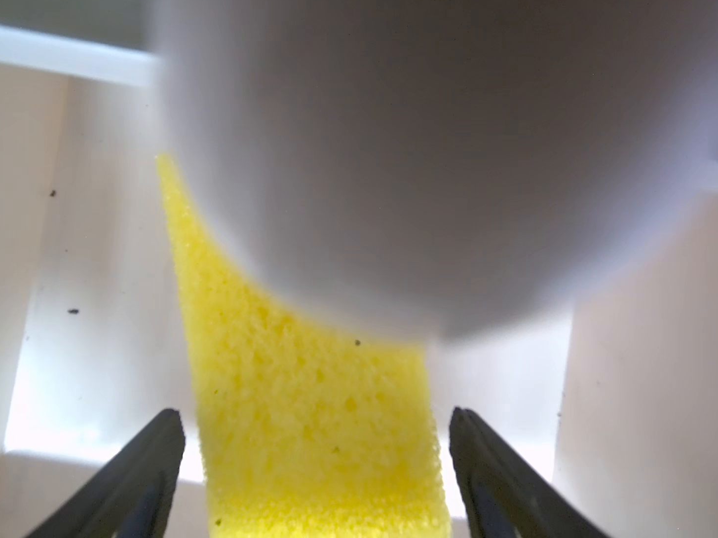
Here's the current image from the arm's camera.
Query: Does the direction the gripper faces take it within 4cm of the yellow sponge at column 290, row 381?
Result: yes
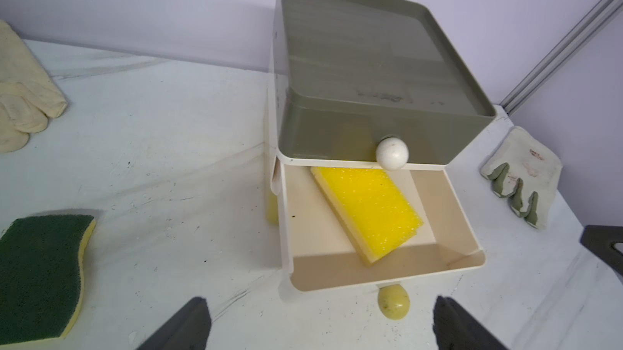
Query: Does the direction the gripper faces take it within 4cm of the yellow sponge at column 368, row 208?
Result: no
